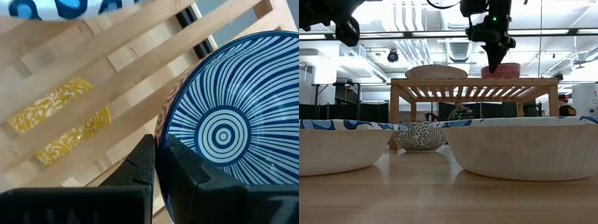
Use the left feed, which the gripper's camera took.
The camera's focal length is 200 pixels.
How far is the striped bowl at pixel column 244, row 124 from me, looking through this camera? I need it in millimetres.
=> 141 millimetres
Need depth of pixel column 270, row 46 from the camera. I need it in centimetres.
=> 11.7 centimetres
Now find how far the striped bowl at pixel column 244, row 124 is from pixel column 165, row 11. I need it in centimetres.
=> 9.8 centimetres
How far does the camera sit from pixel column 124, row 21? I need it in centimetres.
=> 13.6 centimetres
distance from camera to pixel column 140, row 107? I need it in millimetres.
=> 146 millimetres
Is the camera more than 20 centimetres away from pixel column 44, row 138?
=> No
